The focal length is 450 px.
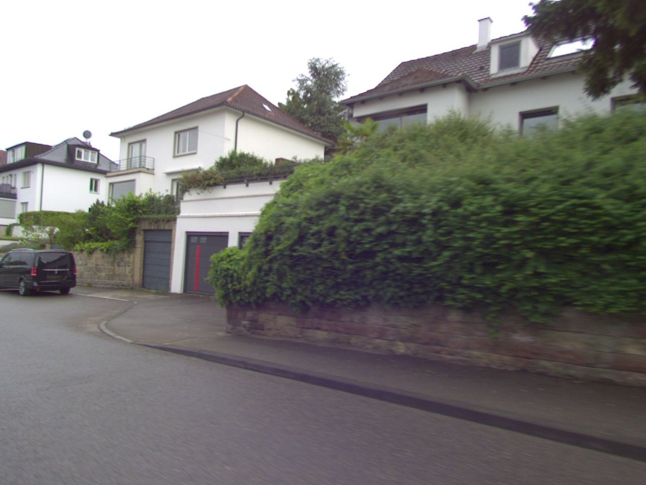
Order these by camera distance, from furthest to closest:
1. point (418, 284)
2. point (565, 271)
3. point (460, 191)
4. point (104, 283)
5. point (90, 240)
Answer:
point (90, 240) → point (104, 283) → point (418, 284) → point (460, 191) → point (565, 271)

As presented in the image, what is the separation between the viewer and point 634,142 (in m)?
5.35

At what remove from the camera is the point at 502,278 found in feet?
17.6

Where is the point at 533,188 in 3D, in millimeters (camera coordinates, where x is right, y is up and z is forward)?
(2275, 571, 5139)

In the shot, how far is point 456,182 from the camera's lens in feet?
18.9

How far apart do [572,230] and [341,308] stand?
10.2 feet

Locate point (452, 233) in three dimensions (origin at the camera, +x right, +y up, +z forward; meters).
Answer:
(1.54, 0.10, 5.56)

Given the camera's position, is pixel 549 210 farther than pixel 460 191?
No

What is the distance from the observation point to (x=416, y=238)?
572 cm

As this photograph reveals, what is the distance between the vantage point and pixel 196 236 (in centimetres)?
1795

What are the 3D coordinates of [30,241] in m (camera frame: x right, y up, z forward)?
(-22.01, 0.05, 32.23)

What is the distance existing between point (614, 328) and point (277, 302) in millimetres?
4601

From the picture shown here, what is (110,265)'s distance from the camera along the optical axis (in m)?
21.9

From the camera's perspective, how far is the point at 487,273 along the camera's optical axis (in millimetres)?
5491

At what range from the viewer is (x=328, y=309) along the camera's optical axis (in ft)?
22.8

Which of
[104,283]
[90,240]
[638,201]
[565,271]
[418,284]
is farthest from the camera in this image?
[90,240]

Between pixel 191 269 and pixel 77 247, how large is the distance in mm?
10693

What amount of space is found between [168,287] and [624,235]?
57.8ft

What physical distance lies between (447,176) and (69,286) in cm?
1774

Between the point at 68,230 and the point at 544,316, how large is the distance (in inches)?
1054

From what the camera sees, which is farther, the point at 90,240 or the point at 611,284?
the point at 90,240

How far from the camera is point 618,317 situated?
484 cm

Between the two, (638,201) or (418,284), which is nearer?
(638,201)
